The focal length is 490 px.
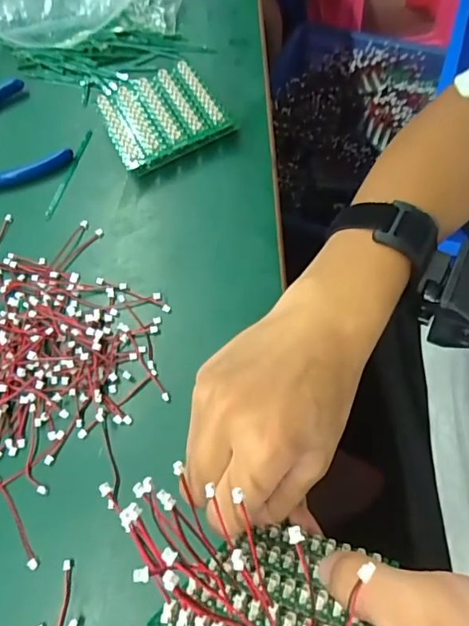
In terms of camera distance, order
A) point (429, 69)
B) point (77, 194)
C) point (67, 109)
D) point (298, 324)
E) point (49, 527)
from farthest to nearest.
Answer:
point (429, 69), point (67, 109), point (77, 194), point (49, 527), point (298, 324)

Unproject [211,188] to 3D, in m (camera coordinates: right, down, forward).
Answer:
(-0.017, -0.097, 0.368)

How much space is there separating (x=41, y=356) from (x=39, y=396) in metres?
0.03

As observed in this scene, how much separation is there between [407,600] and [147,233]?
273 millimetres

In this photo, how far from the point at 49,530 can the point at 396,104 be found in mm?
829

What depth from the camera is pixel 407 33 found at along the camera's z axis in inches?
61.15

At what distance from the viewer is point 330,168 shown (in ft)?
2.59

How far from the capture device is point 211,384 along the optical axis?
0.752 feet

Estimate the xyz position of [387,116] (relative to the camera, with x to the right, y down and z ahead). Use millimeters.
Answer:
(273, -350, 823)

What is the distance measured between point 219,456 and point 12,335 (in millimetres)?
184

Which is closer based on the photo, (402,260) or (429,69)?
(402,260)

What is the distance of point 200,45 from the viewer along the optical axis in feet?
1.41

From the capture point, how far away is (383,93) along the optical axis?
32.57 inches

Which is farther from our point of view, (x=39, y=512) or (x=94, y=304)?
(x=94, y=304)

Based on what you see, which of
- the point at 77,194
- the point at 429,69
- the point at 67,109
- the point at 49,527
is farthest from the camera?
the point at 429,69

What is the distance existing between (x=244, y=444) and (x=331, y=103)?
77.7 cm

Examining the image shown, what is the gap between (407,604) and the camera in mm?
186

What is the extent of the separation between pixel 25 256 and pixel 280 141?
2.054 ft

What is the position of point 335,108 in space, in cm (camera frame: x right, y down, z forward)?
(18.0, -36.4, 82.8)

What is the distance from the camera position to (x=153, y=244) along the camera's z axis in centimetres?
35.4

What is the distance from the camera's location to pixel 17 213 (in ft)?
1.24

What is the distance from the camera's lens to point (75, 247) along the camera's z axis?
36.1 cm

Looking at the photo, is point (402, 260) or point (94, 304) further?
point (94, 304)
